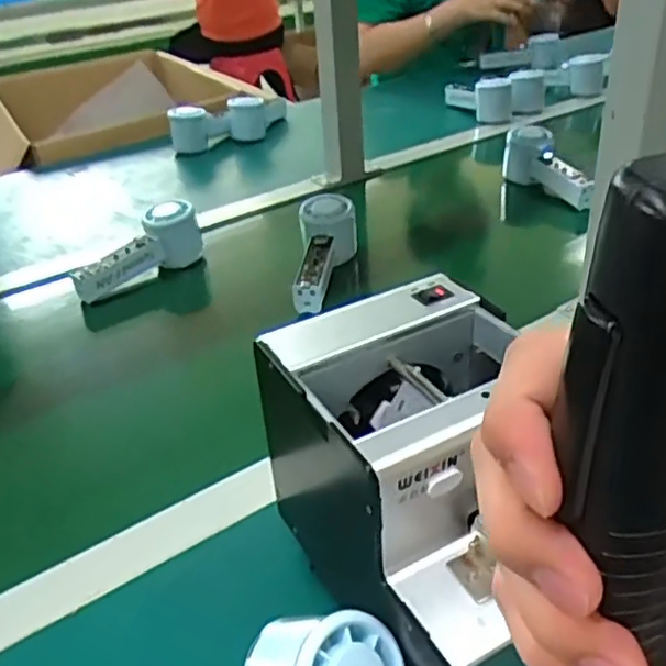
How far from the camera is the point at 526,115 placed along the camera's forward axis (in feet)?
3.69

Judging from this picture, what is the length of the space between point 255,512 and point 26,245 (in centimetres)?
57.5

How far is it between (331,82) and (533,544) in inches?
33.22

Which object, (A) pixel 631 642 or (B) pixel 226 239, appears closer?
(A) pixel 631 642

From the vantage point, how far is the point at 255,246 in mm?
830

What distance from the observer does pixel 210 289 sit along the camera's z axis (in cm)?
81.1

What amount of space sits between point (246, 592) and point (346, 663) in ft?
0.40

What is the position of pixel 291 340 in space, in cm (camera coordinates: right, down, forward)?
(-2.2, 0.4, 37.1)

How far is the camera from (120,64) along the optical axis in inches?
62.28

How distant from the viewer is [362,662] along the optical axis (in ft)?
1.02

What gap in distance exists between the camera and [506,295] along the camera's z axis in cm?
101.6

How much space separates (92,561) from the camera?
1.466 feet

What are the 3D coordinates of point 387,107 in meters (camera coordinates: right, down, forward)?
(0.097, -0.404, 1.261)

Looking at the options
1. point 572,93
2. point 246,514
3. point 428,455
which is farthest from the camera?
point 572,93

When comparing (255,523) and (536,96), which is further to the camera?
(536,96)

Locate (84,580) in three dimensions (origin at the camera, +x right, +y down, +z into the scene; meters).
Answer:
(-0.152, 0.151, 0.435)

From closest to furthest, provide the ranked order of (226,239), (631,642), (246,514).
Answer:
(631,642)
(246,514)
(226,239)

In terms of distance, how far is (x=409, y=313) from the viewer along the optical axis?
38.7 centimetres

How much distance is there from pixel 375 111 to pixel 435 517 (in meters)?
1.08

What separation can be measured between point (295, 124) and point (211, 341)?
0.56 meters

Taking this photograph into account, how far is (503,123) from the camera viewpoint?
43.34 inches

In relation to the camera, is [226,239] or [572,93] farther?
[572,93]

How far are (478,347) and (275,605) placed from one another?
0.19 metres
